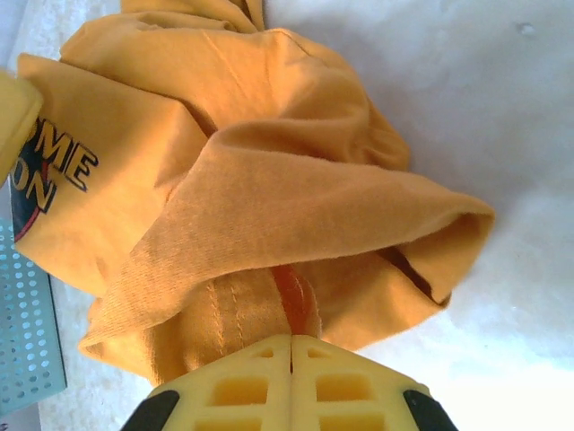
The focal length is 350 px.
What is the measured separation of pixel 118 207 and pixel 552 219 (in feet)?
0.674

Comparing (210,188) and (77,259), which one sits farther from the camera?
(77,259)

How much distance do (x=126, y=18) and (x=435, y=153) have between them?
18.7 centimetres

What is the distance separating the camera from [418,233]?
10.7cm

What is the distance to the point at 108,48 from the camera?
0.189 meters

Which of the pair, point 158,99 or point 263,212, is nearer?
point 263,212

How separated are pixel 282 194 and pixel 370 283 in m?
0.073

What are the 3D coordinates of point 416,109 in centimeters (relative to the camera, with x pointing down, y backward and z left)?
(-5.1, -16.5, -6.1)

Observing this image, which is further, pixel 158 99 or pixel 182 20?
pixel 182 20

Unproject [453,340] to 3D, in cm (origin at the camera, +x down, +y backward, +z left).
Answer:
(5.5, -15.8, -7.5)

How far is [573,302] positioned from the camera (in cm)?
12.9

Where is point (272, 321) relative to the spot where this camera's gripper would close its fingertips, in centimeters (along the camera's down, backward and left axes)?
(-0.7, -0.5, 0.5)

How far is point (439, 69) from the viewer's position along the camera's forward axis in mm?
158

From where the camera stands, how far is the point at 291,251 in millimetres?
92

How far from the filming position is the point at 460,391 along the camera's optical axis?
0.156m

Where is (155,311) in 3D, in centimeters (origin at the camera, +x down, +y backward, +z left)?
(2.3, -8.9, 3.3)

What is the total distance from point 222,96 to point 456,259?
0.131 m

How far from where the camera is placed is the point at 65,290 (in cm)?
49.7

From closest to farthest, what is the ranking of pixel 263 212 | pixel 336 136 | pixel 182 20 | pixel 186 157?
pixel 263 212, pixel 336 136, pixel 186 157, pixel 182 20

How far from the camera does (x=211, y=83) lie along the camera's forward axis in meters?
0.175

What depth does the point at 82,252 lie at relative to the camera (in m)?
0.214

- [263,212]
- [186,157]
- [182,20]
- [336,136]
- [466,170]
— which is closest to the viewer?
[263,212]

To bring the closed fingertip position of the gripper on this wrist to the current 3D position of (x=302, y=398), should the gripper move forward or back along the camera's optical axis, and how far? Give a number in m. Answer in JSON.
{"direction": "back", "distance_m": 0.031}

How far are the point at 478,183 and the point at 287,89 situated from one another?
9.1cm

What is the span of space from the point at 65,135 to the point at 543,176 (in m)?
0.236

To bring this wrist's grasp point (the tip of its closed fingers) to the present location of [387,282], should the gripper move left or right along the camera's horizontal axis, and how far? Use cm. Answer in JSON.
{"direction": "right", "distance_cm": 4.2}

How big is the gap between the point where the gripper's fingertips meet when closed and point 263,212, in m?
0.038
